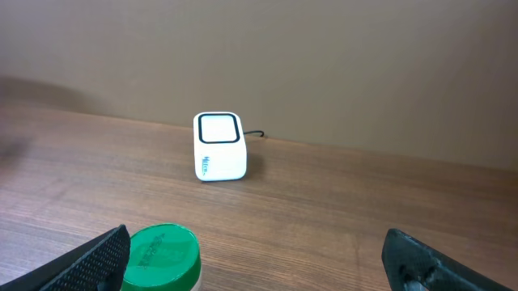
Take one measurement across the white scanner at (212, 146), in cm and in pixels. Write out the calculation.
Physical size: about 8.7 cm
Endpoints: (194, 147), (245, 145)
Apparent size = sqrt((245 - 194)^2 + (147 - 145)^2) = 51 px
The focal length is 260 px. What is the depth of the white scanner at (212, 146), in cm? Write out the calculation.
Depth = focal length * physical size / apparent size = 260 * 8.7 / 51 = 44.4 cm
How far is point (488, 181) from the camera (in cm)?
51.4
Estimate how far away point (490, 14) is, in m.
0.460
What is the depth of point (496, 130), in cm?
53.4
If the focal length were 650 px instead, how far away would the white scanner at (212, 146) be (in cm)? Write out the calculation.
Depth = focal length * physical size / apparent size = 650 * 8.7 / 51 = 110.9 cm
